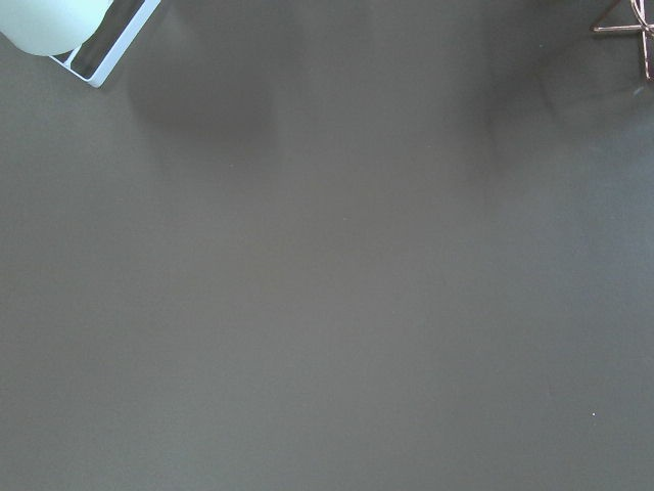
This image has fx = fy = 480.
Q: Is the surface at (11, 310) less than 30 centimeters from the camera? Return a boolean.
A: False
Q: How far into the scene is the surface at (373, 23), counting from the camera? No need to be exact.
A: From where the picture was taken, the surface at (373, 23) is about 37 centimeters away.
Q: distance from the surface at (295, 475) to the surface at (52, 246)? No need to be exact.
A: Measured in 3D, the distance from the surface at (295, 475) to the surface at (52, 246) is 26 centimeters.
